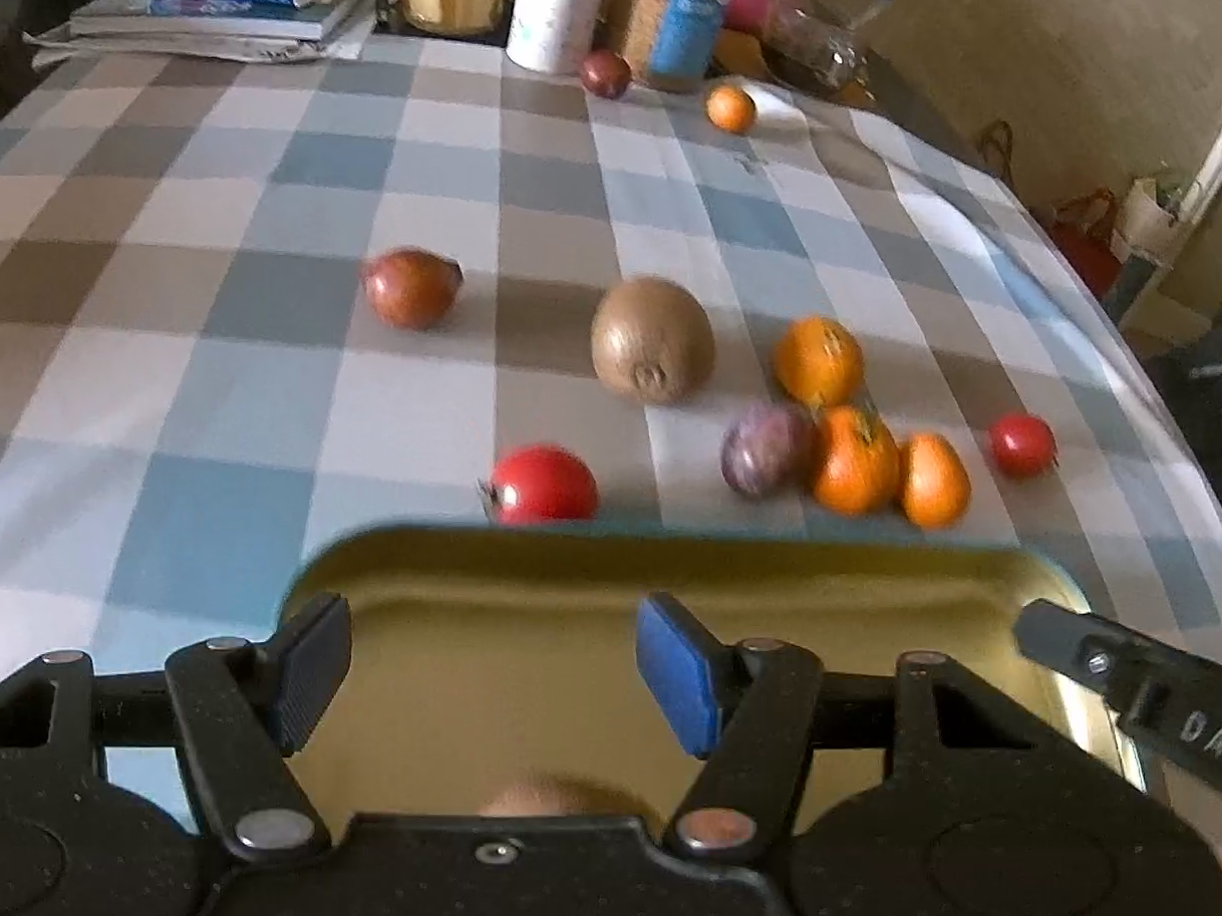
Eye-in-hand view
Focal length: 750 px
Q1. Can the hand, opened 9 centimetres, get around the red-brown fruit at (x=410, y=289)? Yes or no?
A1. yes

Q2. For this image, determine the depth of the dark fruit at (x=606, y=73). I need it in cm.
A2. 49

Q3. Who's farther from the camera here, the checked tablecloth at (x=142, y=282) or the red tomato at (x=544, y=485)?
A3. checked tablecloth

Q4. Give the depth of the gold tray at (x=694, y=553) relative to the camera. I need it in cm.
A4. 23

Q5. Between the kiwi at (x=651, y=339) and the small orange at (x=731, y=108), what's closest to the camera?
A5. kiwi

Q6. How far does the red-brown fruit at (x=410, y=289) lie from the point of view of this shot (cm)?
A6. 29

